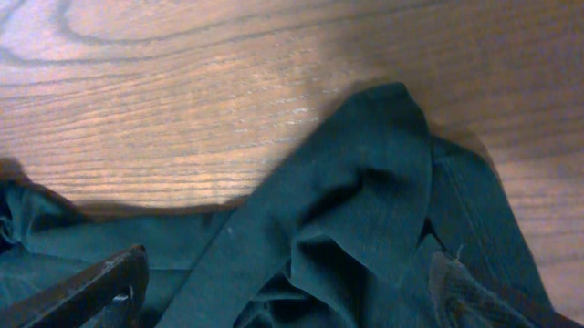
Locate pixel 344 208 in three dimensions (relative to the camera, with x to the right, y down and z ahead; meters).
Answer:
(0.027, 0.023, 0.147)

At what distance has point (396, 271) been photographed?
5.87 inches

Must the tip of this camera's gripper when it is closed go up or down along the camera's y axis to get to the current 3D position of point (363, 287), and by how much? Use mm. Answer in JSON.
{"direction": "down", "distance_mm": 34}

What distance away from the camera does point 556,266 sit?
0.463 feet

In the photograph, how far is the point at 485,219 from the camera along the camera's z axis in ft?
0.476

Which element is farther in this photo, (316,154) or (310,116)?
(310,116)

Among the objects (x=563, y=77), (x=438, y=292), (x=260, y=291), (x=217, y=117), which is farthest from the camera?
(x=217, y=117)

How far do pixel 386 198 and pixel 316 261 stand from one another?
5.0 cm

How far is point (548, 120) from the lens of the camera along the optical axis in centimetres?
13.7

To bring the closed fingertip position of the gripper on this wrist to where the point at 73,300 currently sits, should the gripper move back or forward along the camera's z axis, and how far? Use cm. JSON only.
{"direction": "back", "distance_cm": 3.2}

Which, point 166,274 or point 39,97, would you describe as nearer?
point 166,274

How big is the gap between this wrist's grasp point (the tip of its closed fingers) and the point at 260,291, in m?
0.089

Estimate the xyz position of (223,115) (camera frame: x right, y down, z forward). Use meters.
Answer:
(-0.043, -0.031, 0.193)

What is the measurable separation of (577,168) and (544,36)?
2.45 inches

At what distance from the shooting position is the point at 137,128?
21.8 centimetres

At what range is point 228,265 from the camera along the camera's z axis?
0.551ft

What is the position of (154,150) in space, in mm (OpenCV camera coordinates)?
(-98, -9, 215)

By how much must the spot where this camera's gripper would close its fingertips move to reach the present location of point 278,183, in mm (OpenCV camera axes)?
(-5, -24, 64)

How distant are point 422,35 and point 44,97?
0.292 m

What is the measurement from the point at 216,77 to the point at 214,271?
12.0 centimetres

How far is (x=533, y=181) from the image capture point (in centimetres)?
14.1

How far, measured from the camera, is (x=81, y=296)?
0.065 meters

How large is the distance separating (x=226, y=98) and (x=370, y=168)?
0.102m

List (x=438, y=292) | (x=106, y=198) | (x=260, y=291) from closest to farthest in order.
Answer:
(x=438, y=292) < (x=260, y=291) < (x=106, y=198)

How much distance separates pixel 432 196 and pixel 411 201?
0.017m

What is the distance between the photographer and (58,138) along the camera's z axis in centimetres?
24.7
